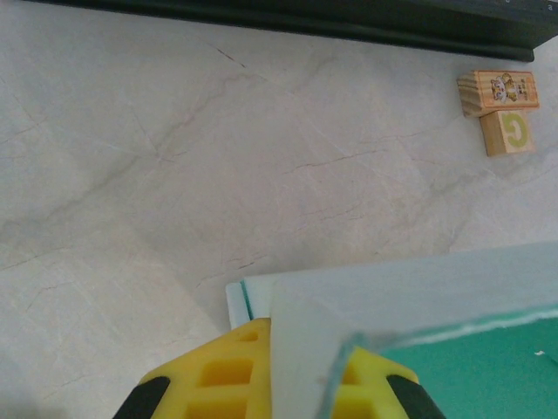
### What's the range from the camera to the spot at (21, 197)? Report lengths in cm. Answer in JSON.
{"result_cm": 15}

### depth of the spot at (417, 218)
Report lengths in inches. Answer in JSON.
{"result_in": 9}

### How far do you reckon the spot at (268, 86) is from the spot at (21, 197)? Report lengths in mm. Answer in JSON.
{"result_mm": 134}

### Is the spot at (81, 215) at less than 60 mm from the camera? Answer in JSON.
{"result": false}

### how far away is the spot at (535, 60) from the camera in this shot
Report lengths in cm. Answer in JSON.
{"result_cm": 28}

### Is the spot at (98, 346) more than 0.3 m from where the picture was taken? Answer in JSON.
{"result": false}

